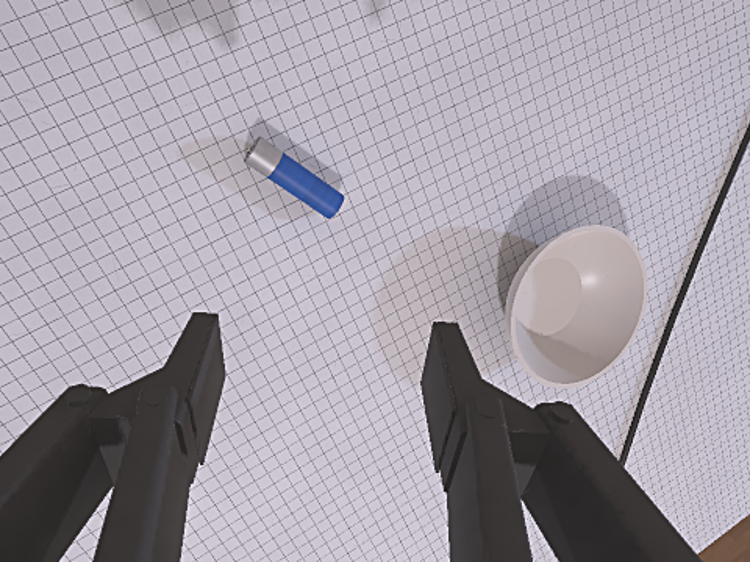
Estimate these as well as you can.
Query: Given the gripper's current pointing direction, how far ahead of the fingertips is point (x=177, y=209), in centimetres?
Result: Around 11.4 centimetres
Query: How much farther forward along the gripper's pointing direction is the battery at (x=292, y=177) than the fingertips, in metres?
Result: Around 0.123 metres
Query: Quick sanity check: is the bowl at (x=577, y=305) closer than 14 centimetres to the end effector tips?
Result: No
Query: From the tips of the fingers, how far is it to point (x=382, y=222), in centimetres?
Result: Around 15.0 centimetres
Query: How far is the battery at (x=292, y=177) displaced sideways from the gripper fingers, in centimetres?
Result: Left by 1.9 centimetres
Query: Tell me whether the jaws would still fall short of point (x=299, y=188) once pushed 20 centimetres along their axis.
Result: No
